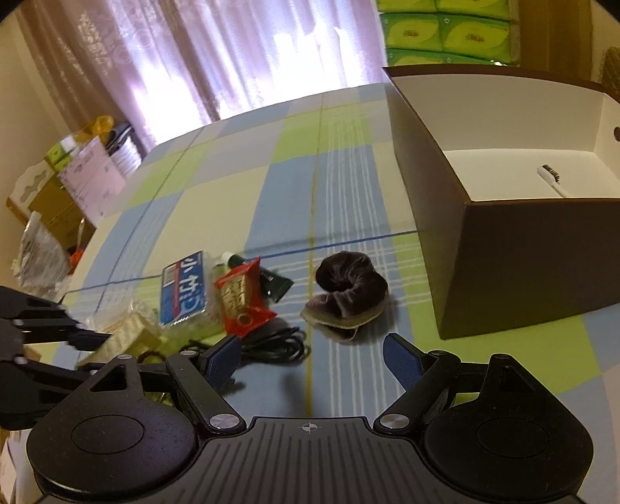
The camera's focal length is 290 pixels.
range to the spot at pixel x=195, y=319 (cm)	22.2
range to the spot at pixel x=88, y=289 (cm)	33.1
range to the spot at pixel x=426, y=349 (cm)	18.2
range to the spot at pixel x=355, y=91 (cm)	51.1
